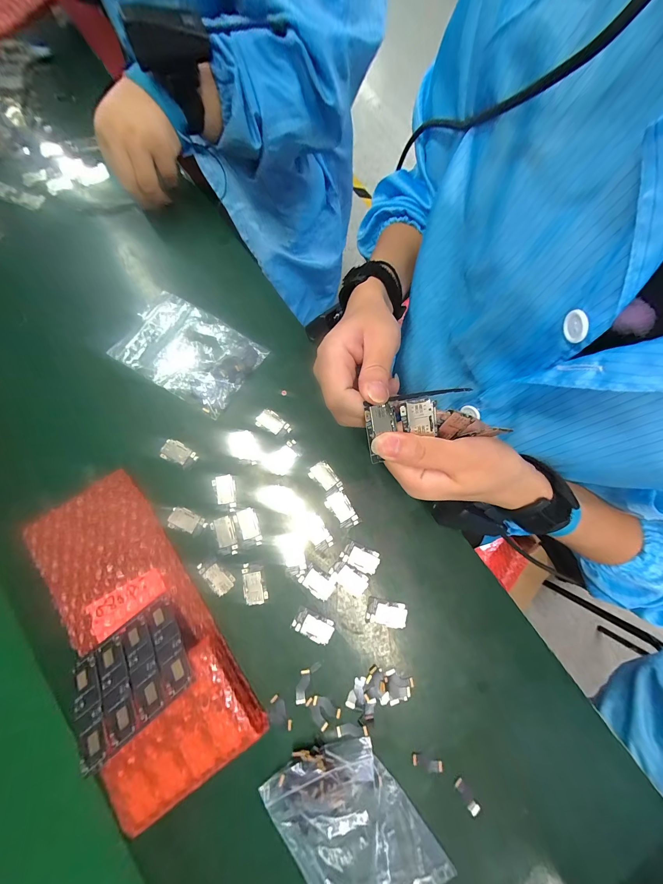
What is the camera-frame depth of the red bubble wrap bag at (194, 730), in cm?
26.6
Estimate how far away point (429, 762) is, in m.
0.258
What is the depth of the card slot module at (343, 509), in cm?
30.3
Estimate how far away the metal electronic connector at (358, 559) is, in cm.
29.5
